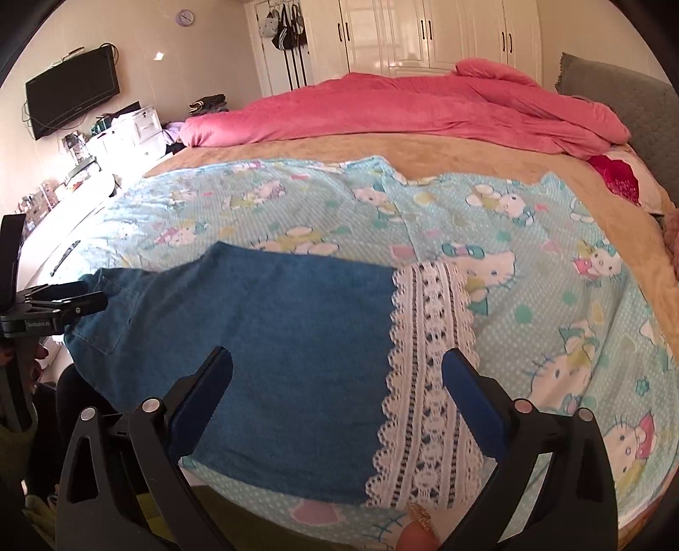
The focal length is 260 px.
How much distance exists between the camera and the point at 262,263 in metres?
0.281

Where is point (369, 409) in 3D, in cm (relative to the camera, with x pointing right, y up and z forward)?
(2.2, -8.9, 16.1)

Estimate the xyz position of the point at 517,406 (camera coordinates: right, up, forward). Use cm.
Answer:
(5.7, -4.1, 6.0)

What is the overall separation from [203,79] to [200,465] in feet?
10.084

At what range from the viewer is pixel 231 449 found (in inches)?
5.97

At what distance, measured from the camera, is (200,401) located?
74 millimetres

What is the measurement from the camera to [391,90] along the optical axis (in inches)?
26.24

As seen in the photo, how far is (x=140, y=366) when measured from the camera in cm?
20.3

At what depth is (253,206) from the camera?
1.366 ft

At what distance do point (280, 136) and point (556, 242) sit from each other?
2.563 ft

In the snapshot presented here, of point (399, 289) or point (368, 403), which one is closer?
point (368, 403)

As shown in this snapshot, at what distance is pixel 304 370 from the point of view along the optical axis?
189 mm

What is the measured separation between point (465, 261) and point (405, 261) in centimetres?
6.8

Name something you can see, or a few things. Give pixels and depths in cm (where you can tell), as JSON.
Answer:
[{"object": "tan blanket", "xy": [467, 156], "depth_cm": 50.9}, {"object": "glittered nail", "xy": [419, 513]}, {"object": "black television", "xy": [71, 101]}]

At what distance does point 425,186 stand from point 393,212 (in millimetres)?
88

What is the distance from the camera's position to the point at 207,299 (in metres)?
0.255

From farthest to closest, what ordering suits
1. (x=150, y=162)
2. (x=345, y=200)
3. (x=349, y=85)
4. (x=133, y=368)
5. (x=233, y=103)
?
(x=233, y=103), (x=150, y=162), (x=349, y=85), (x=345, y=200), (x=133, y=368)

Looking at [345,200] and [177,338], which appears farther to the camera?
[345,200]
